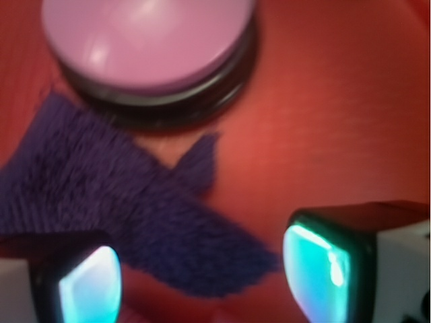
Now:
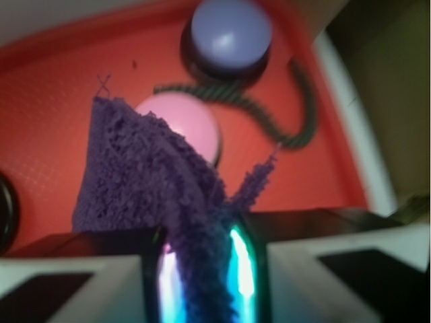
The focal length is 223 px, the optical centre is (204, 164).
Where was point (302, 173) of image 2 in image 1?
[403, 23]
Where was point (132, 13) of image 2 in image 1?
out of view
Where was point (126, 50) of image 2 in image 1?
out of view
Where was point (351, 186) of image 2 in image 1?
out of view
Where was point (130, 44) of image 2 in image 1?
out of view
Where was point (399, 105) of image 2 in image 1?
out of view
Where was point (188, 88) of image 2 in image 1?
out of view
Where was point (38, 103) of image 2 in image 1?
out of view
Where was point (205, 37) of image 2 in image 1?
out of view
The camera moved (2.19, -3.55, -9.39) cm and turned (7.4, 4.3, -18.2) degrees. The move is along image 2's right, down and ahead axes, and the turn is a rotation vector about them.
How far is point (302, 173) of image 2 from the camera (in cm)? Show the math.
In image 1: (403, 23)
Lens distortion: too large to triangulate
Depth by eye ≈ 21.3 cm
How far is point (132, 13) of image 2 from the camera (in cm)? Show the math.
In image 1: out of view, so can't triangulate
Depth by eye ≈ 19.8 cm
